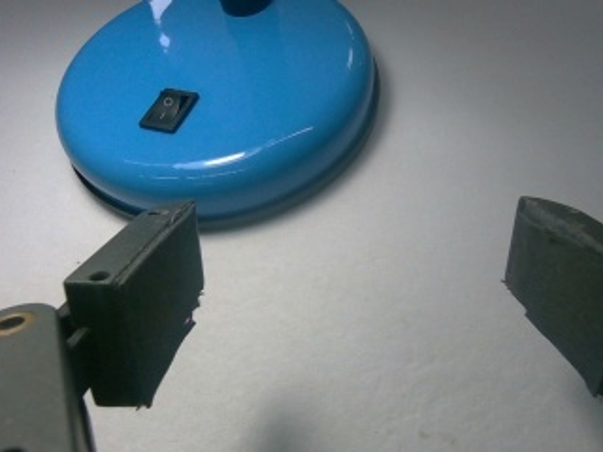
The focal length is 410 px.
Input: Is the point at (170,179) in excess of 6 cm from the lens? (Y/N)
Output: Y
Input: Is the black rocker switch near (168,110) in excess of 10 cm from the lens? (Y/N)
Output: Y
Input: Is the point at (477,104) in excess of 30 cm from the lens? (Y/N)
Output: N
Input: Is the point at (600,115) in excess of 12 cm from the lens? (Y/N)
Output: Y
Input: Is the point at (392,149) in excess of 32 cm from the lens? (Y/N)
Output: N
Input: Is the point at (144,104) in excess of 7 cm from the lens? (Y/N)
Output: Y
